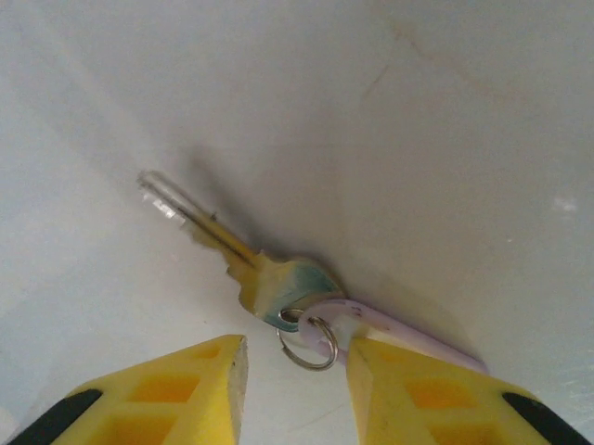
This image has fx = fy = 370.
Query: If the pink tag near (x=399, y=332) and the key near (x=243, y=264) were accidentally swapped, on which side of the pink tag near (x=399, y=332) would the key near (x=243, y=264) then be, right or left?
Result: right
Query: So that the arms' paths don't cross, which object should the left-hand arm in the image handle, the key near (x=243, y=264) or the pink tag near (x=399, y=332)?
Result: the key
